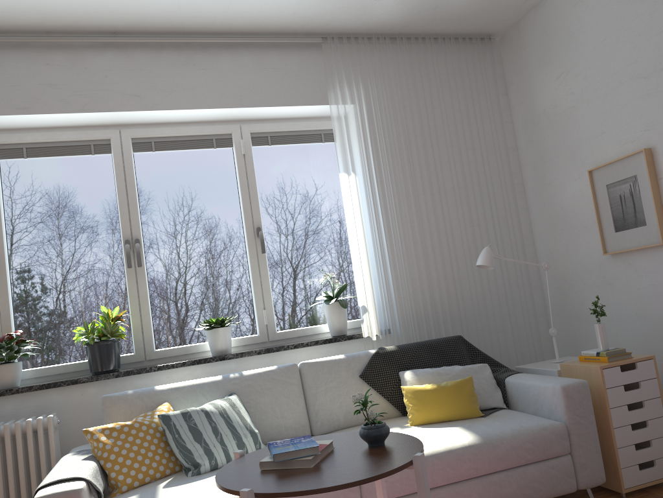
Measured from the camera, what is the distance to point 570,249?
149 inches

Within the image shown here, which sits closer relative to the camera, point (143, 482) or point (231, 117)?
point (143, 482)

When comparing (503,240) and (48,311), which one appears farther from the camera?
(503,240)

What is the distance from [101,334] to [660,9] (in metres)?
3.43

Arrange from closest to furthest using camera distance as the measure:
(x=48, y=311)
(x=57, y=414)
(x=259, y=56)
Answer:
(x=57, y=414)
(x=48, y=311)
(x=259, y=56)

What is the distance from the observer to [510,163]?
408 cm

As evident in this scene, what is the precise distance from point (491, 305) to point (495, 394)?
2.94 ft

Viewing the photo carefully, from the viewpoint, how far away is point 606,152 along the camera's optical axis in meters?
3.39

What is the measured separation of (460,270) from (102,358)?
2294 millimetres

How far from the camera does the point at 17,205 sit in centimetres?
342

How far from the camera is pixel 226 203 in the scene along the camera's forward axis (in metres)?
3.78

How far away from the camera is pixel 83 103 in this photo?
3.36 metres

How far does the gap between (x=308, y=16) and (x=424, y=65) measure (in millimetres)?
892

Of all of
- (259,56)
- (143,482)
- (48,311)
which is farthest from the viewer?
(259,56)

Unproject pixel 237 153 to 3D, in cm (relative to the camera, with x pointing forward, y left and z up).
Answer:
(381, 62, 70)

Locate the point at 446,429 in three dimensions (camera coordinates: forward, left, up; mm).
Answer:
(2747, -550, -815)

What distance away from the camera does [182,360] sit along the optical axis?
11.5 ft

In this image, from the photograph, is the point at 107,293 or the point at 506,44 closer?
the point at 107,293

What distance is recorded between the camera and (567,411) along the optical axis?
271 cm

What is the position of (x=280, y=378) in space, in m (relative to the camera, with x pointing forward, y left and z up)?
(3.13, 0.28, -0.65)

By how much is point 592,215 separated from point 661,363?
947mm

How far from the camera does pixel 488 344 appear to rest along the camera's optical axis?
3.83m

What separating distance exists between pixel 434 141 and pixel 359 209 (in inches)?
28.9
